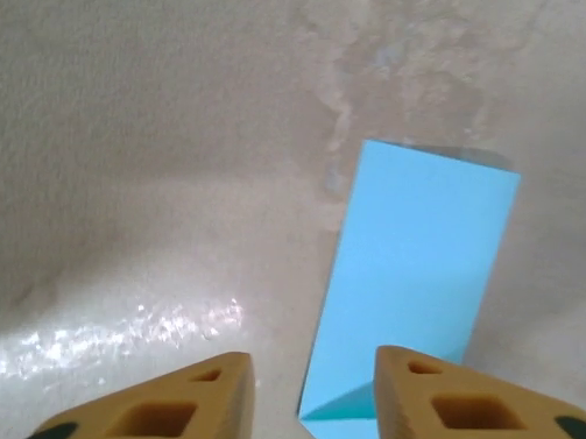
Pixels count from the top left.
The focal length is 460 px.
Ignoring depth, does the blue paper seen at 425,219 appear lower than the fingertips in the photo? Nope.
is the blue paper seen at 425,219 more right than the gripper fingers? Yep
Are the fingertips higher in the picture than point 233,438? Yep.
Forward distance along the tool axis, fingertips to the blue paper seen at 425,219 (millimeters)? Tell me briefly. Something like 87 mm.
